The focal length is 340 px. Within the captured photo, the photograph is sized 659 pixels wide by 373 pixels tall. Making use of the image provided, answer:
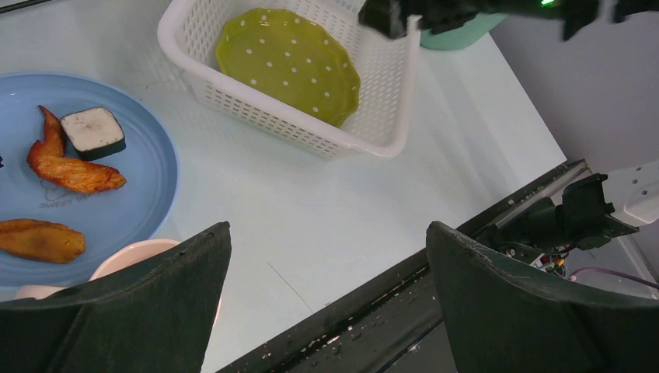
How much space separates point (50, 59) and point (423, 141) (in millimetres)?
485

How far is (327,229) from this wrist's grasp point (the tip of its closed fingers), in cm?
26.2

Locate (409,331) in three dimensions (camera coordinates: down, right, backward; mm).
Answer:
(176, 94, -406)

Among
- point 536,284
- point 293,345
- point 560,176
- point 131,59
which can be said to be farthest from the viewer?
point 560,176

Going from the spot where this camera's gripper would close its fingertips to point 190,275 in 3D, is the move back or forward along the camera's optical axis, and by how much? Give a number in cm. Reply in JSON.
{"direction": "back", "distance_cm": 4.3}

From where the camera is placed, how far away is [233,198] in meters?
0.371

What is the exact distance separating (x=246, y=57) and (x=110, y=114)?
177mm

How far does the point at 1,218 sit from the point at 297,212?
264 millimetres

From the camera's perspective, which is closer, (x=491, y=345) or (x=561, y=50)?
(x=491, y=345)

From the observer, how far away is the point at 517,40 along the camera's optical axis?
76.8 cm

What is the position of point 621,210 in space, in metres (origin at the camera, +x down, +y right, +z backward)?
(0.030, 0.358, -0.409)

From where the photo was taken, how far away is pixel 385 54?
0.475 metres

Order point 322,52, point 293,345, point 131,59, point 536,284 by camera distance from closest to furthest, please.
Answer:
point 536,284 < point 293,345 < point 131,59 < point 322,52

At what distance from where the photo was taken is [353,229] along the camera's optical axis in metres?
0.425

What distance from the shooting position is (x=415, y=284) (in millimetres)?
435

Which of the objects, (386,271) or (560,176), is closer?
(386,271)

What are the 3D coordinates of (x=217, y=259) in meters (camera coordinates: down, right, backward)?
(0.029, -0.045, -0.132)

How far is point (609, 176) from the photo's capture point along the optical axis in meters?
0.438

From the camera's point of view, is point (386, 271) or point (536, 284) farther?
point (386, 271)

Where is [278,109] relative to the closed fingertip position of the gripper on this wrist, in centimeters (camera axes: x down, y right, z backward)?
(-9.2, -4.8, -16.5)

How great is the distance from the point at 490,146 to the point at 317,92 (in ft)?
1.166

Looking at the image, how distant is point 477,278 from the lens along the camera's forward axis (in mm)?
97

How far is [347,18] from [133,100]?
1.230ft

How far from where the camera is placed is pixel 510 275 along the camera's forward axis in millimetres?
85

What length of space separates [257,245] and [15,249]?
199mm

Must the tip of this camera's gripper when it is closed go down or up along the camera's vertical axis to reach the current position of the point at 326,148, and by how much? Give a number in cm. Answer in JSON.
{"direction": "up", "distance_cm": 6.5}

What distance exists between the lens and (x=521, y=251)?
52.3cm
